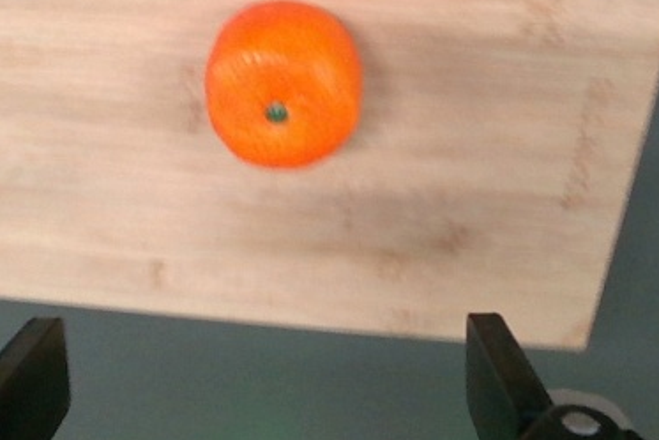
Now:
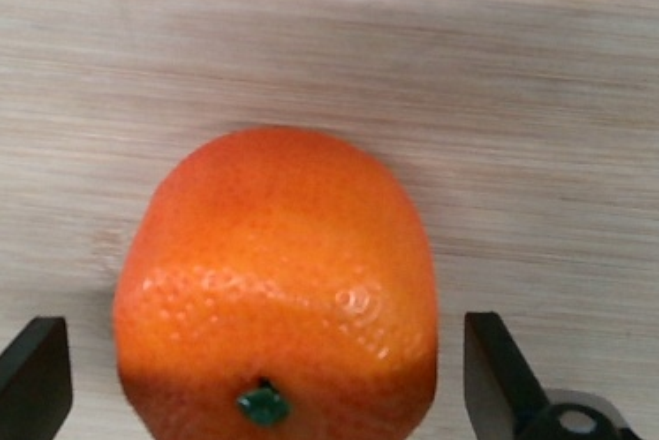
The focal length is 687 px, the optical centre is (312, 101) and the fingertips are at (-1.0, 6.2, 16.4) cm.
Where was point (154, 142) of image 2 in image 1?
[214, 12]
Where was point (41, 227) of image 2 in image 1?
[152, 65]
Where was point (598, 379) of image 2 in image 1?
[460, 147]
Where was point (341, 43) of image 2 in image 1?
out of view
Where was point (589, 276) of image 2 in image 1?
[449, 83]
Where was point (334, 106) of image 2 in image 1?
out of view
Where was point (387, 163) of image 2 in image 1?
[338, 19]
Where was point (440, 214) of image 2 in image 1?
[368, 48]
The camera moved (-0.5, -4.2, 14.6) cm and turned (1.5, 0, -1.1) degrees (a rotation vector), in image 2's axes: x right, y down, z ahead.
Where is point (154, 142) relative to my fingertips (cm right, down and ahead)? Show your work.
In image 1: (214, 12)
Lens distortion: small
Without the rotation = (214, 12) rotated by (-1.5, 0, 1.1) degrees = (216, 28)
Parallax in y = 28 - 142 = -114 px
Pixels from centre = 28 - 101 = -73 px
Depth = (focal length × move down - pixels from centre × move ahead) / parallax = (687 × (-4.2) - (-73) × 14.6) / (-114) = (-2885.4 - (-1065.8)) / (-114) = -1819.6 / (-114) = 16.0 cm
Right of the camera = (x - centre x) × depth / focal length = (154 - 312) × 16.0 / 687 = -3.7 cm
Down from the camera = (y - centre y) × depth / focal length = (142 - 101) × 16.0 / 687 = 1.0 cm
From the fingertips = (right, down, depth) - fingertips = (-3.7, 1.0, 16.0) - (-1.0, 6.2, 16.4) = (-2.7, -5.2, -0.4) cm
Would the fingertips close on that exact spot? no
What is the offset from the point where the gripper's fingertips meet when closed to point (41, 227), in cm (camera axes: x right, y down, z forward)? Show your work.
In image 1: (152, 65)
Lens distortion: small
Without the rotation = (152, 65) rotated by (-1.5, 0, 1.1) degrees = (153, 80)
Parallax in y = 80 - 227 = -147 px
Pixels from centre = 80 - 101 = -21 px
Depth = (focal length × move down - pixels from centre × move ahead) / parallax = (687 × (-4.2) - (-21) × 14.6) / (-147) = (-2885.4 - (-306.6)) / (-147) = -2578.8 / (-147) = 17.5 cm
Right of the camera = (x - centre x) × depth / focal length = (41 - 312) × 17.5 / 687 = -6.9 cm
Down from the camera = (y - centre y) × depth / focal length = (227 - 101) × 17.5 / 687 = 3.2 cm
From the fingertips = (right, down, depth) - fingertips = (-6.9, 3.2, 17.5) - (-1.0, 6.2, 16.4) = (-5.9, -3.0, 1.1) cm
Would the fingertips close on that exact spot? no
